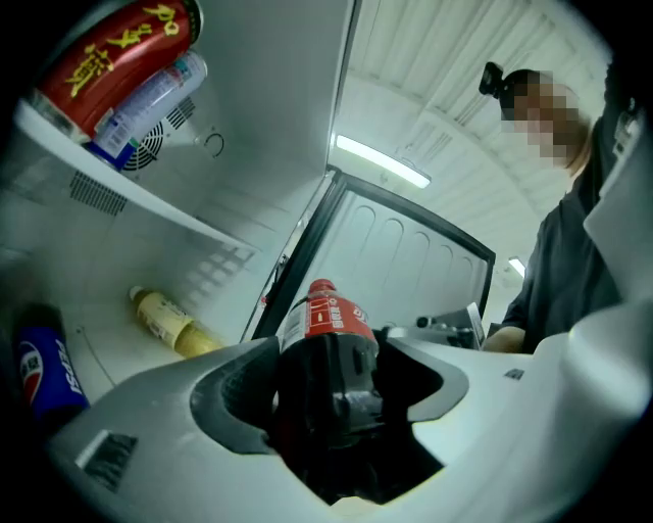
Operator: Which has more distance from the camera: the surface at (424,178) or the surface at (278,310)?
[A] the surface at (278,310) [B] the surface at (424,178)
Robot: B
Operator: I wonder if the surface at (269,329) is further away from the camera than the surface at (466,290).
[A] No [B] Yes
Robot: A
Operator: How far off is the surface at (240,143) from whoever took this picture?
[A] 0.567 meters [B] 0.269 meters [C] 2.524 meters [D] 1.196 meters
Robot: B
Operator: I want to know how far the surface at (305,360) is from the camera.
[A] 0.085 meters [B] 0.173 meters [C] 0.041 meters
Robot: A
